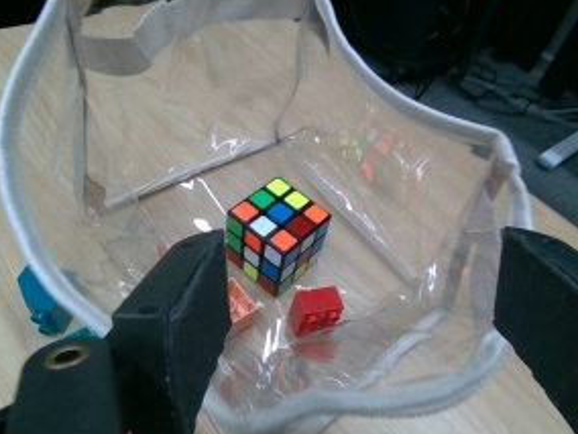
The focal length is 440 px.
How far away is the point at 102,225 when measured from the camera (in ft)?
1.21

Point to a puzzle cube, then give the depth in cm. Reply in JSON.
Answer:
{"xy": [277, 233], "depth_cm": 31.4}

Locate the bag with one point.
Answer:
(147, 135)

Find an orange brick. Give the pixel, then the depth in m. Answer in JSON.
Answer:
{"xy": [243, 304], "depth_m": 0.319}

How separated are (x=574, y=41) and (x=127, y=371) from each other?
7.220ft

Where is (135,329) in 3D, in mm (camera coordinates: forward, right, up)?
(67, -23, -17)

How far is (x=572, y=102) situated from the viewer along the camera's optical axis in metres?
1.87

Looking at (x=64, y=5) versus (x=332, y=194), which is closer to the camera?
(x=64, y=5)

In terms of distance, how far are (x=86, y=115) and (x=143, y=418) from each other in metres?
0.25

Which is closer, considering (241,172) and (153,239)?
(153,239)

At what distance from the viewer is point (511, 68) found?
2014 millimetres

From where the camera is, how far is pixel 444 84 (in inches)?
72.39

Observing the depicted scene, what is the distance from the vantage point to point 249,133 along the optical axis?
45.5 cm

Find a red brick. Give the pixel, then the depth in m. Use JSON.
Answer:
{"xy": [318, 310], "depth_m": 0.306}

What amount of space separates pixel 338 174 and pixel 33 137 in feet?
0.93

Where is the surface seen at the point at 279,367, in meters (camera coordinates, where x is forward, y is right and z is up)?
(0.308, -0.006, -0.105)

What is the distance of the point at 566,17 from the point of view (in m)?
1.81

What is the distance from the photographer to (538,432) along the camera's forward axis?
30.1cm

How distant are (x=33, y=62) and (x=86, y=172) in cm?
15.1

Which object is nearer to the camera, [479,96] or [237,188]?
[237,188]

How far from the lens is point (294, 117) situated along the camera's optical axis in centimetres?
43.6
